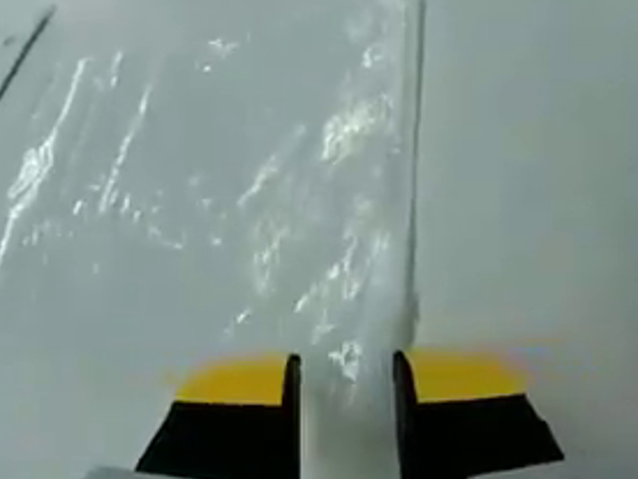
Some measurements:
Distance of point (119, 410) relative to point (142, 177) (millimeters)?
Straight line: 101 mm.
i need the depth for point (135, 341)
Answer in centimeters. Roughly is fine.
17 cm from the camera.
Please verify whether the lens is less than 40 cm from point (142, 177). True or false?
True.
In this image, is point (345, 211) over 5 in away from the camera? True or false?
True.
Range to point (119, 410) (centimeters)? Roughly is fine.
That's 16 cm.
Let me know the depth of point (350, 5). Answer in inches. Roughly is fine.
Its depth is about 8 in.
